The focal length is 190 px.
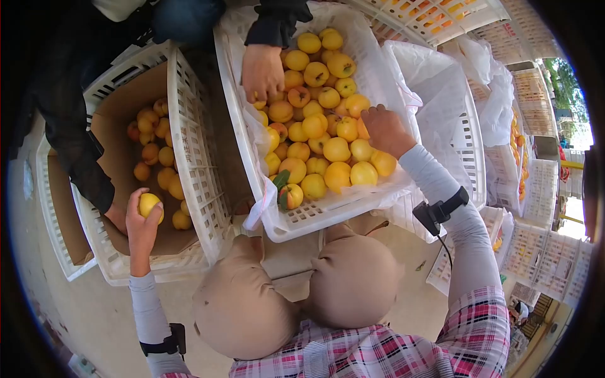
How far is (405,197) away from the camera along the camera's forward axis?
466 mm

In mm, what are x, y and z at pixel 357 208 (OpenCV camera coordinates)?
(103, 26, 358)

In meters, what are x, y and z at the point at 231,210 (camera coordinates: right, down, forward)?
(-0.223, 0.051, 0.575)

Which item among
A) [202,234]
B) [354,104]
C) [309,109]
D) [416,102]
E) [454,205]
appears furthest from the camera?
[309,109]

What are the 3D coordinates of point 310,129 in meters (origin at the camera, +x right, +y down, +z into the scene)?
(0.016, -0.156, 0.447)

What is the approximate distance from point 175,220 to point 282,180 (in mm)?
362

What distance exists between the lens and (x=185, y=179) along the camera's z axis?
273 mm

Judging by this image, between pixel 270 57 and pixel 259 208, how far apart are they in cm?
25.2

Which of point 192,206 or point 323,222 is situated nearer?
point 192,206

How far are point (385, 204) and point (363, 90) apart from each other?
30.3 centimetres

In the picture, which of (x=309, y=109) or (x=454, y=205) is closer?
(x=454, y=205)

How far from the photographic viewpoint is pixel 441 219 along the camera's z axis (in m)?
0.264

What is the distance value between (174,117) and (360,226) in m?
0.615

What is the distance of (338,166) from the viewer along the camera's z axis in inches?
17.51

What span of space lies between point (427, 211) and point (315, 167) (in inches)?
11.45

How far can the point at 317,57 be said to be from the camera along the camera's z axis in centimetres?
44.7

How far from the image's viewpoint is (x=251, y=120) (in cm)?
38.5

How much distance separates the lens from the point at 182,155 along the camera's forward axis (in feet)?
0.881

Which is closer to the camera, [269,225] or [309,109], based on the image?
[269,225]

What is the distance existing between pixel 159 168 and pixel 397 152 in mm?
625

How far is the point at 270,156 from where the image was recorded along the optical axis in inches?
18.57

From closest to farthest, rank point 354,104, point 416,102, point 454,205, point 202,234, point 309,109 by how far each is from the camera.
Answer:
1. point 454,205
2. point 202,234
3. point 416,102
4. point 354,104
5. point 309,109

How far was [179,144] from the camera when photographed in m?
0.264
